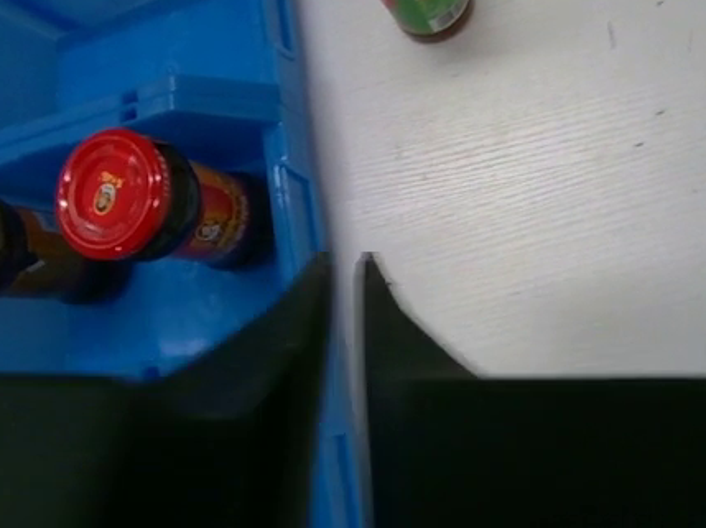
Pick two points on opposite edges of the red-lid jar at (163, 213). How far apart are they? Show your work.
Real span ≈ 5.6 cm
Edge pixels: (161, 255), (168, 145)
Span in pixels = sqrt((168 - 161)^2 + (255 - 145)^2) = 110 px
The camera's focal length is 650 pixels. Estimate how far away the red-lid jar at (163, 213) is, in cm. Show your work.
Distance from the camera = focal length * real span / span in pixels = 650 * 5.6 / 110 = 33.1 cm
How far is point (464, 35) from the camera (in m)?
0.417
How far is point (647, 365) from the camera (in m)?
0.347
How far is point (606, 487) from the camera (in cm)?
3.1
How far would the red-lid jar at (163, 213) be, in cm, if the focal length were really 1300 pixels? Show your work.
Distance from the camera = focal length * real span / span in pixels = 1300 * 5.6 / 110 = 66.2 cm
